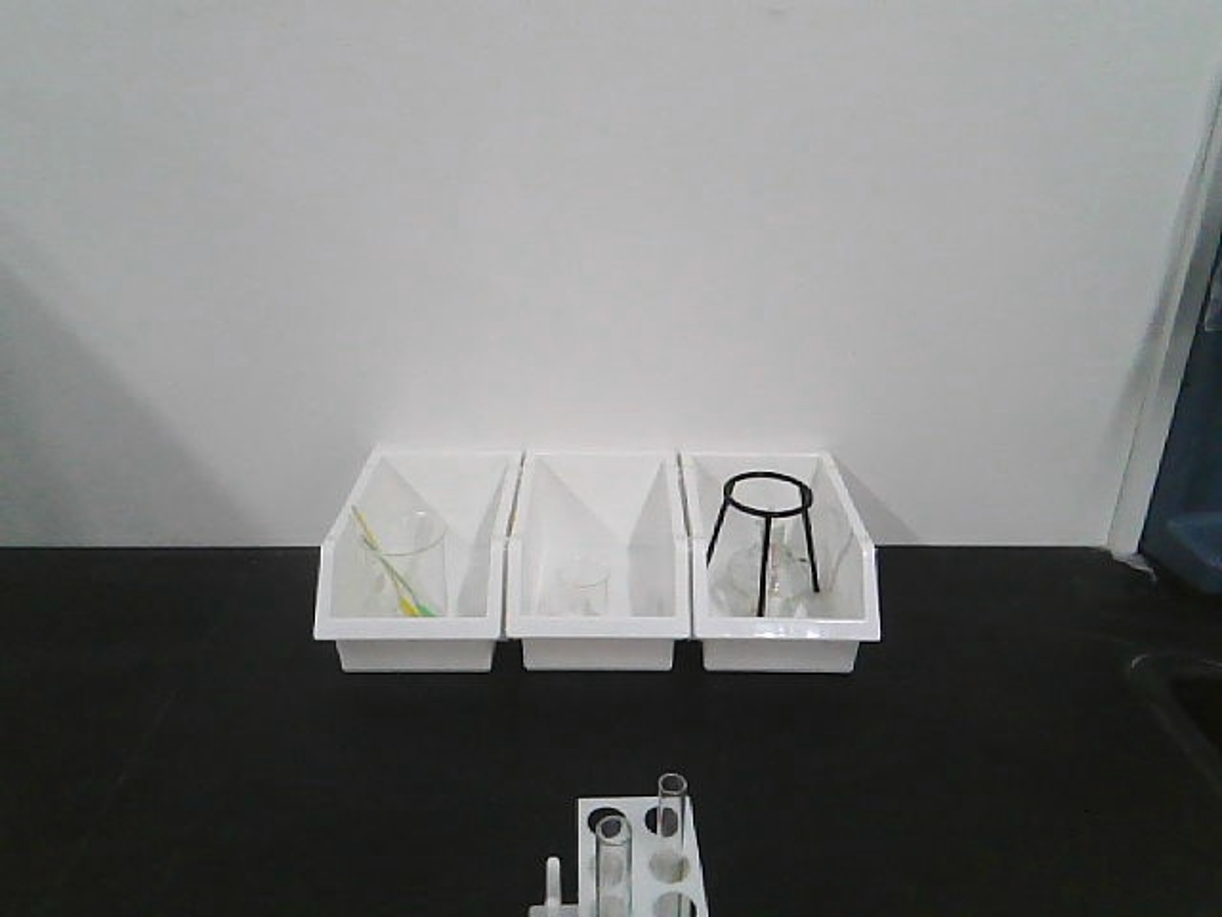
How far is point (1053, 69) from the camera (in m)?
0.823
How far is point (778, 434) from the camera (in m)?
0.959
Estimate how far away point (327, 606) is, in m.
0.791
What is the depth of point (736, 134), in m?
0.840
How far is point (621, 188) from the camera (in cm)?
86.0
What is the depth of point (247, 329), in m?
0.921
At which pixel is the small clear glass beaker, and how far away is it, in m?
(585, 579), 0.929 m
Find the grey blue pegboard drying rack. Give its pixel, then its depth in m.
(1184, 535), 0.940 m
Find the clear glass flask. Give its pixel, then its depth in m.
(783, 554), 0.866 m
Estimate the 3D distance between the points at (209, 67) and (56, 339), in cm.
30.9
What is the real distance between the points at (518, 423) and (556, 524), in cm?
11.6
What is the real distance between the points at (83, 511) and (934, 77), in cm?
94.6
